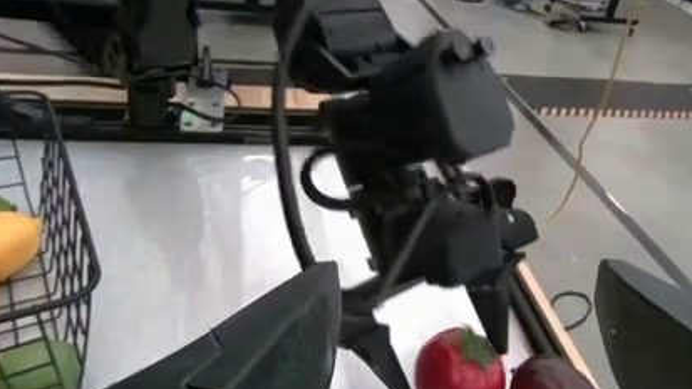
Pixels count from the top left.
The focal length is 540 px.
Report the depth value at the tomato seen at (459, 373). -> The camera is 39.3 cm from the tomato seen at (459, 373).
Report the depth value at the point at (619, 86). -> The camera is 334.9 cm from the point at (619, 86).
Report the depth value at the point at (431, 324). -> The camera is 50.3 cm from the point at (431, 324).
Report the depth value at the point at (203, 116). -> The camera is 73.2 cm from the point at (203, 116).
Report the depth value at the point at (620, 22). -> The camera is 442.8 cm from the point at (620, 22).
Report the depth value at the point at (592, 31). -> The camera is 427.3 cm from the point at (592, 31).
